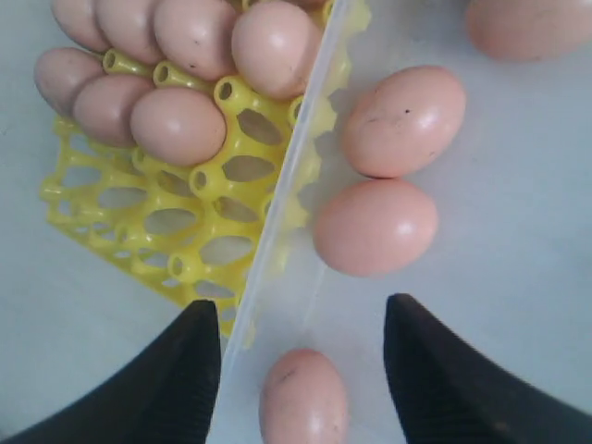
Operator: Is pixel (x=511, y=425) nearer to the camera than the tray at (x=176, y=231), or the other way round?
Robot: pixel (x=511, y=425)
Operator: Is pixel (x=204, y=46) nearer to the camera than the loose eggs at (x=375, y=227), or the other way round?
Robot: the loose eggs at (x=375, y=227)
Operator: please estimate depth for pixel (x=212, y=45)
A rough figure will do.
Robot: approximately 23 centimetres
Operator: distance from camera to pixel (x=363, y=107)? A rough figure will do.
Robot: approximately 20 centimetres
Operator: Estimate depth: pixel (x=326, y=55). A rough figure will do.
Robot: approximately 20 centimetres
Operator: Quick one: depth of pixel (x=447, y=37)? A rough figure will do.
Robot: approximately 22 centimetres
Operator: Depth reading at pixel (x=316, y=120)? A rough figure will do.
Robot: approximately 21 centimetres
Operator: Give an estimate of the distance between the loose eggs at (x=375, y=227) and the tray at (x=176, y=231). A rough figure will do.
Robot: approximately 14 centimetres
